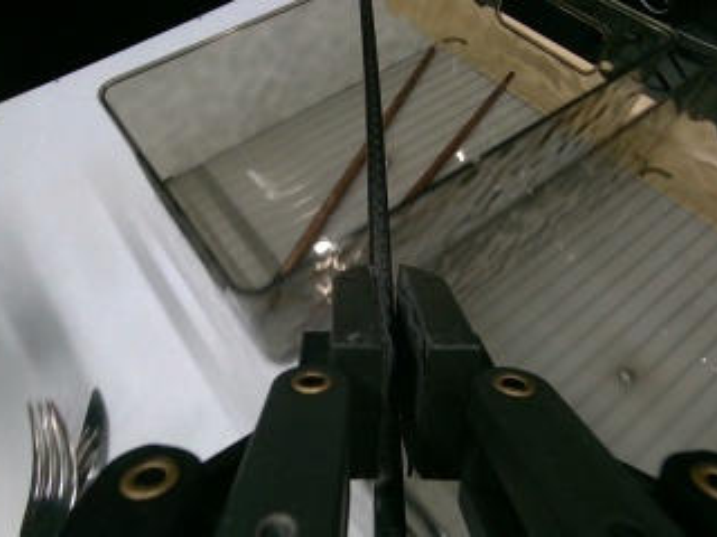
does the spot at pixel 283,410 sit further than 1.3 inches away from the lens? Yes
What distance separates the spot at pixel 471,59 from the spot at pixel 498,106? Approximately 2.1 inches
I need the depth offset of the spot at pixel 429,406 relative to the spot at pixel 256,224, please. Approximately -8.4 inches
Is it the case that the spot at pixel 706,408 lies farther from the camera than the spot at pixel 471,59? No
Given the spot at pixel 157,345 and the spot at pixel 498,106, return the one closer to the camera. The spot at pixel 157,345
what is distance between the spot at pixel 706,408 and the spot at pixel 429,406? Approximately 8.6 inches
